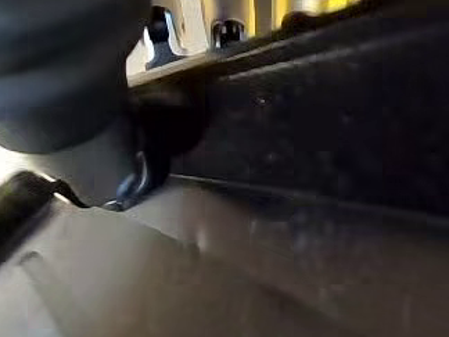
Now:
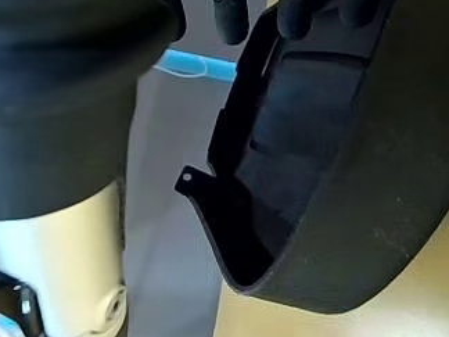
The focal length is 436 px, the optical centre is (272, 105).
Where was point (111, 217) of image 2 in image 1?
on the gripper
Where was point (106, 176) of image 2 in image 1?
on the gripper
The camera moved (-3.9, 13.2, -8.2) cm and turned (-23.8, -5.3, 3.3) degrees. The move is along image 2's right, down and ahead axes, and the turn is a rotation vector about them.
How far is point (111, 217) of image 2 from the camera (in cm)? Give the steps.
Match in image 1: it moves with the camera, so can't triangulate
Depth by eye ≈ 8.1 cm
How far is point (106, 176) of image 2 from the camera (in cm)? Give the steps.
Match in image 1: it moves with the camera, so can't triangulate
Depth by eye ≈ 7.4 cm
